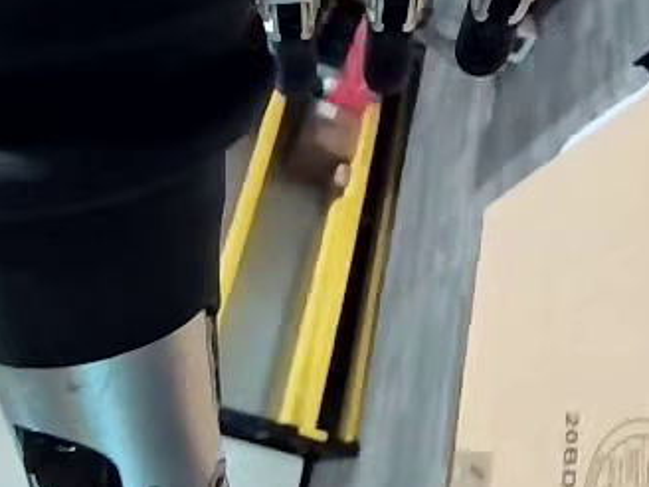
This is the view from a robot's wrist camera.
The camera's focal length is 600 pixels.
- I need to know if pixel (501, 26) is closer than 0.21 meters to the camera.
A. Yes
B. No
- A
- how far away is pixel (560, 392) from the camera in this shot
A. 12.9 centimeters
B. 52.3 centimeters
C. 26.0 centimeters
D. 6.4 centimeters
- C
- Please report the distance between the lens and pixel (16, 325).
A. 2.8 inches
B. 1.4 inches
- A
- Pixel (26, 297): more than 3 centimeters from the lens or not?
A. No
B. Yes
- B
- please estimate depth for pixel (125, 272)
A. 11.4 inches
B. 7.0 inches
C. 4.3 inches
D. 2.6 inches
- D
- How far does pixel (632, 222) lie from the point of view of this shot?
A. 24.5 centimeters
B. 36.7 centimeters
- A
